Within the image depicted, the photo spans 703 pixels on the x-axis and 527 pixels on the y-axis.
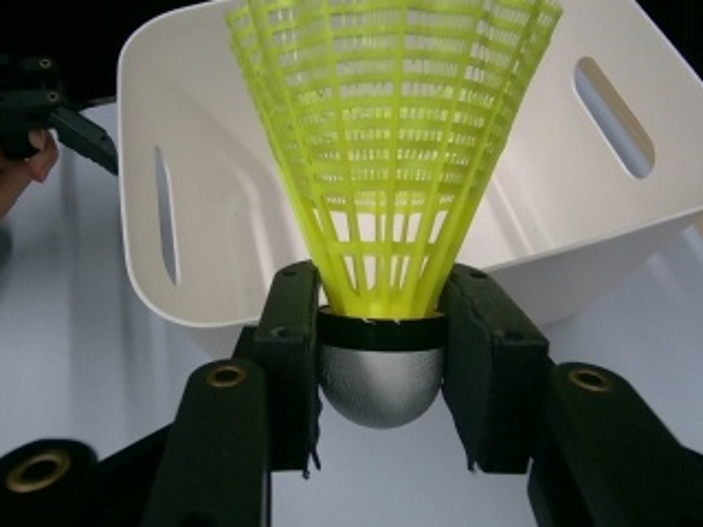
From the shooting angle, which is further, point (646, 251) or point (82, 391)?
point (82, 391)

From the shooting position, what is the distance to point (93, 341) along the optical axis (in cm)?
31.6

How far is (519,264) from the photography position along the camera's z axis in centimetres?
17.9

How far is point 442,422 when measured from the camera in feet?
0.969

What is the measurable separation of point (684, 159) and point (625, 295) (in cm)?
12.8

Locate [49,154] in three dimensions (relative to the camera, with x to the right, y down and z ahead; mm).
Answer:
(-179, -64, 273)

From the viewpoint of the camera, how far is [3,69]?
233 millimetres

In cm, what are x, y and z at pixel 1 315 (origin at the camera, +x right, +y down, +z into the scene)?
(-24.6, 3.6, 32.3)

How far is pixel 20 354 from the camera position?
311mm

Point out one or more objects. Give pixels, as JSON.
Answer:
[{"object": "yellow shuttlecock", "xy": [394, 154]}]

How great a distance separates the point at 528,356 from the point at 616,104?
0.419 m

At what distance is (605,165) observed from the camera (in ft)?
0.928

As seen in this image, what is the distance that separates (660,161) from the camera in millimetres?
246

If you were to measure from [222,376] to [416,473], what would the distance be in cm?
24.5

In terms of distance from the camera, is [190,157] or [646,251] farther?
[190,157]

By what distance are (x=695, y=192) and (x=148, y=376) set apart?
0.320m

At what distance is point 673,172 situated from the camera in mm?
238

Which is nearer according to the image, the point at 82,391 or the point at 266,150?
the point at 82,391
